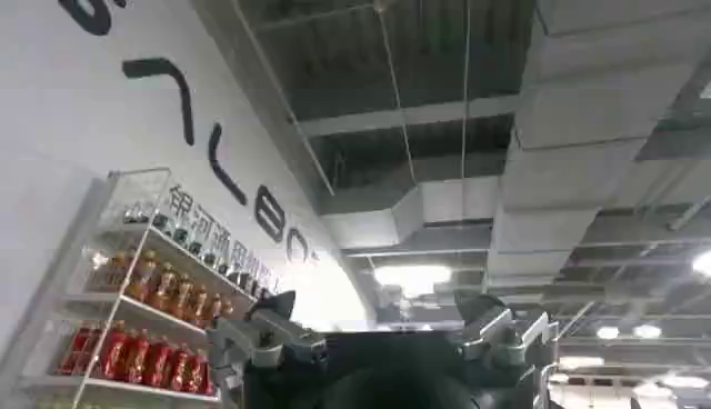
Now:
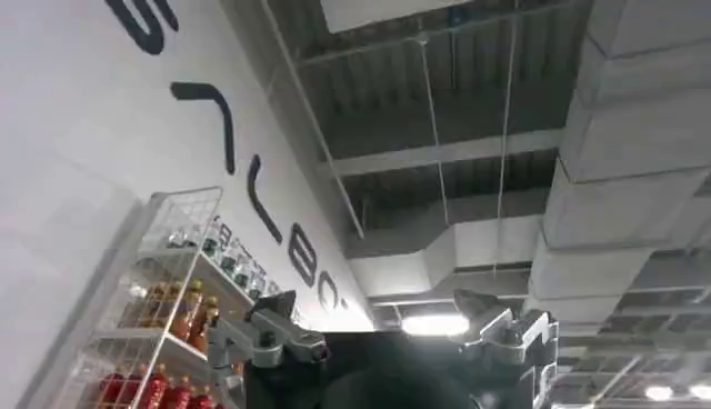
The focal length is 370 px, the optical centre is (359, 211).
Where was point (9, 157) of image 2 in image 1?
out of view
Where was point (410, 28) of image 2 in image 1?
out of view
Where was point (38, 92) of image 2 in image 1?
out of view
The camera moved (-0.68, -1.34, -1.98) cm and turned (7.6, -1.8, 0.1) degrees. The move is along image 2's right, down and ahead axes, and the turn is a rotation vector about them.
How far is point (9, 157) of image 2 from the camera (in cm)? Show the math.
Match in image 1: out of view, so can't triangulate
Depth: about 79.6 cm
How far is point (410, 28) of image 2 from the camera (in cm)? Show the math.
Match in image 1: out of view, so can't triangulate
Depth: about 223.3 cm
